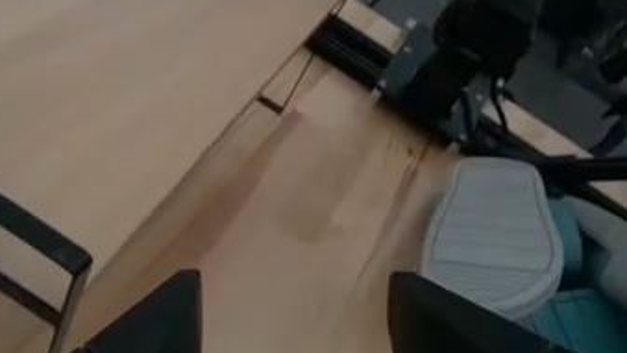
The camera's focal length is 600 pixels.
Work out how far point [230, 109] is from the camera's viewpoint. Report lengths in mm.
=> Roughly 353 millimetres.
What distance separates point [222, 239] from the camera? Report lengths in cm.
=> Point [222, 239] sits about 48.1 centimetres away.
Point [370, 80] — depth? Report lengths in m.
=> Somewhere near 0.728 metres.
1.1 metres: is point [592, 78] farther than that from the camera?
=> Yes.
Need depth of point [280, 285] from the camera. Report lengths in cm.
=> The camera is 47.7 centimetres from point [280, 285].
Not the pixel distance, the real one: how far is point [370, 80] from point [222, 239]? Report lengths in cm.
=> Close to 32.8 centimetres.
